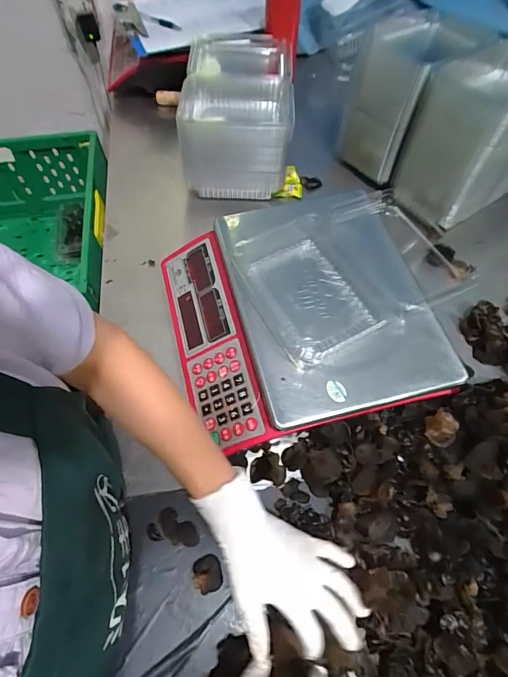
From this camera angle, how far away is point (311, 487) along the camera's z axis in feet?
1.522

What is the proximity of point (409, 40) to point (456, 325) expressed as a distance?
1.557 ft

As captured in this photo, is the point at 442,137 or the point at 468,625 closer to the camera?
the point at 468,625

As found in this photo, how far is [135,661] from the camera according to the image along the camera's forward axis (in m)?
0.393

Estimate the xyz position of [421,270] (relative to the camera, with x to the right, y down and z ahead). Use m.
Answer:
(0.270, -0.111, 0.639)

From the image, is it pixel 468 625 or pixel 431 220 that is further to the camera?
pixel 431 220

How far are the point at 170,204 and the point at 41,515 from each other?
595mm

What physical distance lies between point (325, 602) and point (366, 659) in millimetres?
80

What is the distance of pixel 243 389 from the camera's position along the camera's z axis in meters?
0.455

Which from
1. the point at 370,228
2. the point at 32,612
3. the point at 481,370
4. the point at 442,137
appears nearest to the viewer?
the point at 32,612

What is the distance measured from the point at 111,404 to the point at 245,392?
151 millimetres

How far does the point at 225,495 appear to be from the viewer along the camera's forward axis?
371mm

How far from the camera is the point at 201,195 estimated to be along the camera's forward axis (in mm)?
681

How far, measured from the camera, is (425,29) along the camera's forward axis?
0.632 meters

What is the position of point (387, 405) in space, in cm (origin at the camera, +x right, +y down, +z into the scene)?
(14.4, 7.2, 43.2)

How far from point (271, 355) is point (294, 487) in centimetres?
16.3

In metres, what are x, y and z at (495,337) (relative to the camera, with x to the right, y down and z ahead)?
(0.336, -0.003, 0.556)

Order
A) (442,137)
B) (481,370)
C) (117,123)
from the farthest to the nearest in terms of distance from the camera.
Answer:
1. (117,123)
2. (442,137)
3. (481,370)

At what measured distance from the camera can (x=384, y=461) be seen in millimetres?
461

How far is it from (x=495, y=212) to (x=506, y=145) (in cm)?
19.8

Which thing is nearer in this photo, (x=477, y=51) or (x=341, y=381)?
(x=341, y=381)

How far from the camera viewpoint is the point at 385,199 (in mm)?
532

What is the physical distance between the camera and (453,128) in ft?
1.977
